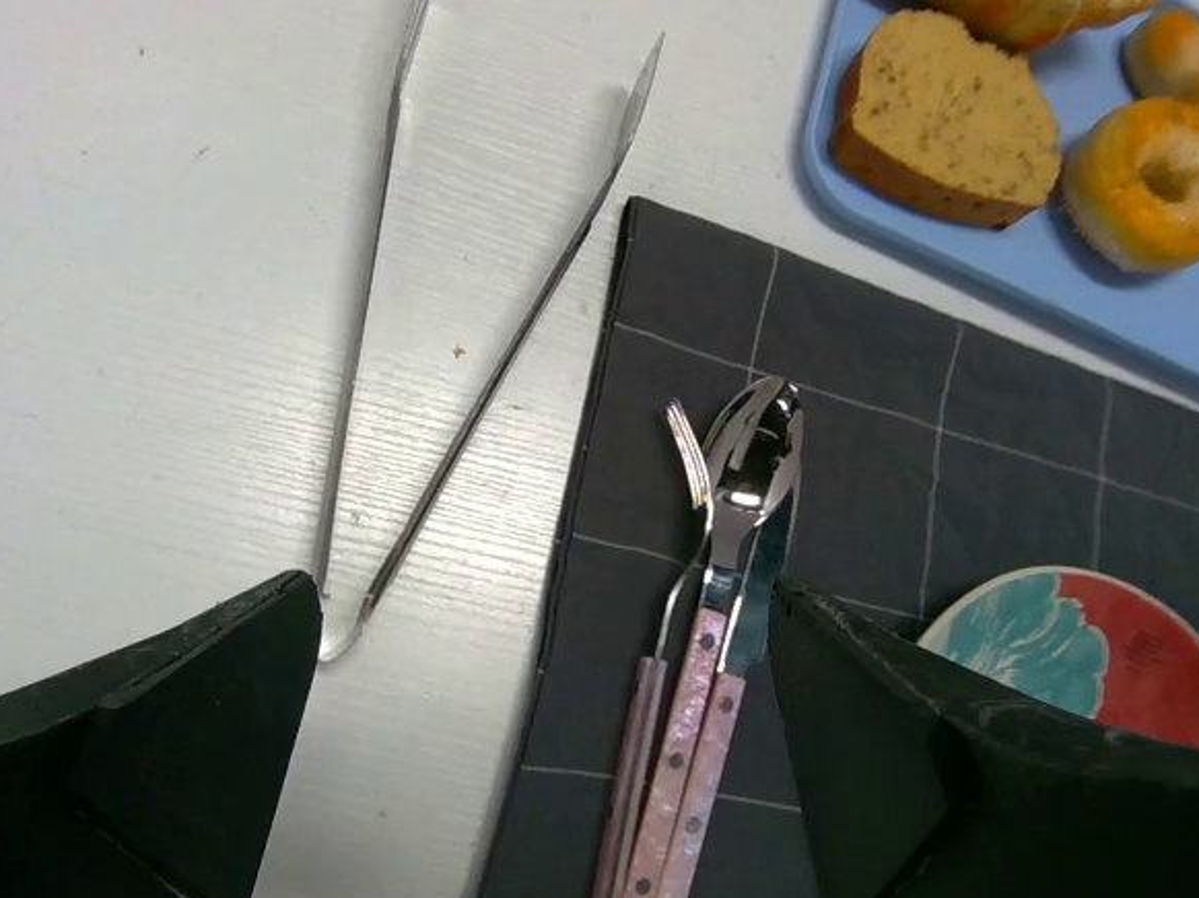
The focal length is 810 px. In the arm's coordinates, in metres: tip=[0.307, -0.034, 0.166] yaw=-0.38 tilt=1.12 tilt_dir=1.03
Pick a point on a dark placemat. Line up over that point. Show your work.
Dark placemat: pixel (971, 458)
Spot straight below the gripper: (423, 633)
Offset right in the picture ~ 0.246 m
Offset up in the picture ~ 0.084 m
Picture right, in the arm's axes = (cos(yaw), sin(yaw)) = (cos(-0.38), sin(-0.38)) = (0.929, -0.371)
Picture up, in the arm's axes = (-sin(yaw), cos(yaw)) = (0.371, 0.929)
Move = offset right * picture right + offset up * picture up = 0.246 * (0.929, -0.371) + 0.084 * (0.371, 0.929) = (0.260, -0.013) m
New position = tip + move = (0.307, -0.034) + (0.260, -0.013) = (0.567, -0.047) m
Length of the move = sqrt(0.260**2 + (-0.013)**2) = 0.260 m
Already lined up (within 0.02 m)? 0.260 >= 0.02, so no
